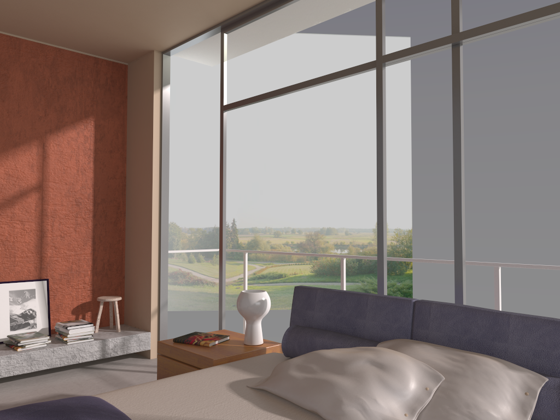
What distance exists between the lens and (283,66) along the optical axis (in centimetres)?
2232

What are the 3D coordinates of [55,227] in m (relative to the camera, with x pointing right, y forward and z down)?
(-2.24, 4.84, 0.17)

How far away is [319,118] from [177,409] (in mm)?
21094

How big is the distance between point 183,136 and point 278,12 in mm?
18285

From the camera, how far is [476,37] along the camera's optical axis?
2.68 m

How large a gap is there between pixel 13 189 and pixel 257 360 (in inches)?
126

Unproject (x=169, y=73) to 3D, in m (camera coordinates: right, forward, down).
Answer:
(-1.16, 5.10, -1.43)

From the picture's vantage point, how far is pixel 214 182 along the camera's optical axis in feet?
71.7

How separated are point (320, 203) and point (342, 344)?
1981 cm

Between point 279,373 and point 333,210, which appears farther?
point 333,210

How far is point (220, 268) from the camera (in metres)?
4.32

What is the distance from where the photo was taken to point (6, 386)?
4026 millimetres

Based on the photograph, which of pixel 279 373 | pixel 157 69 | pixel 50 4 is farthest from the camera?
pixel 157 69

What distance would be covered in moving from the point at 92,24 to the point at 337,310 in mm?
3437

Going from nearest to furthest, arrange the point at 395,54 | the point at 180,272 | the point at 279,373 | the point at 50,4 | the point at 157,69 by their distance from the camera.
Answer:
the point at 279,373, the point at 395,54, the point at 50,4, the point at 157,69, the point at 180,272

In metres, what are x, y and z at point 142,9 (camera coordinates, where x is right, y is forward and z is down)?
(-1.16, 4.07, -1.69)

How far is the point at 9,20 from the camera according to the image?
4.30m

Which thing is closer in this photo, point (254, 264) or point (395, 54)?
point (395, 54)

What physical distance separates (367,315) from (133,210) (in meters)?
3.39

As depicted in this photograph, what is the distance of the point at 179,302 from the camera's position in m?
21.5

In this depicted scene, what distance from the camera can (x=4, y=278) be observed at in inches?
178

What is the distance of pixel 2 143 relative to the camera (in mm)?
4528

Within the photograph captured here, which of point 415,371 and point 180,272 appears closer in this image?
point 415,371
